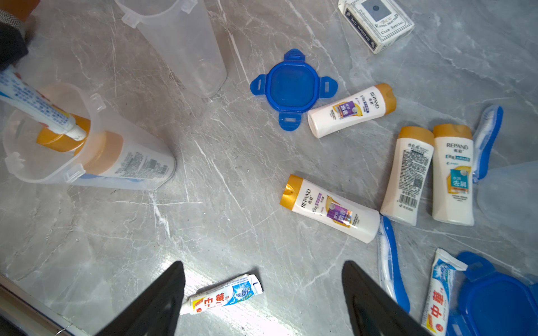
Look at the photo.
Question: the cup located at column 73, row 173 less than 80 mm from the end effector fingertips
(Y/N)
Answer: N.

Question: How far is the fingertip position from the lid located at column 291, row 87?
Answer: Approx. 260 mm.

